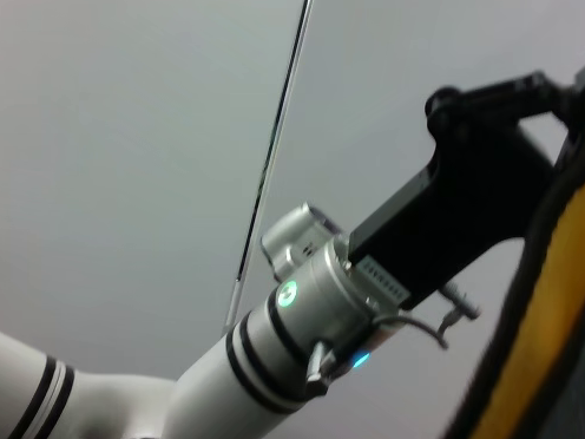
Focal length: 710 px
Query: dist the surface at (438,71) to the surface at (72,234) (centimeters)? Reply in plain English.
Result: It comes to 40.4 centimetres.
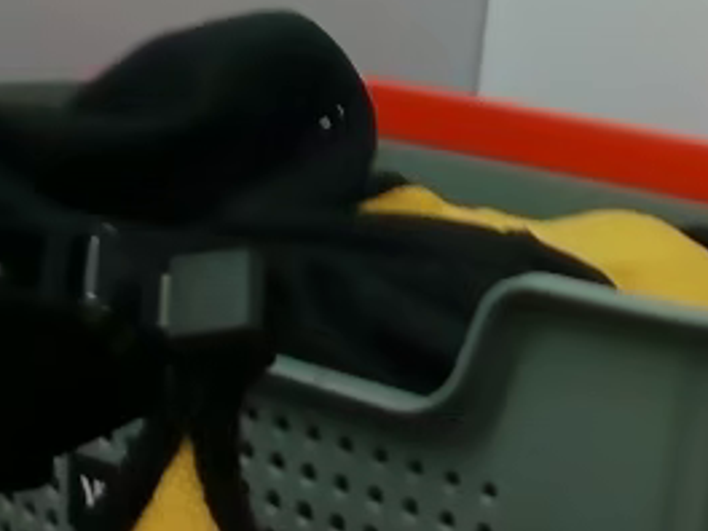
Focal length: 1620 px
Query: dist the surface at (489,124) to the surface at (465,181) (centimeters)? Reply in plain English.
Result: It comes to 2.3 centimetres.
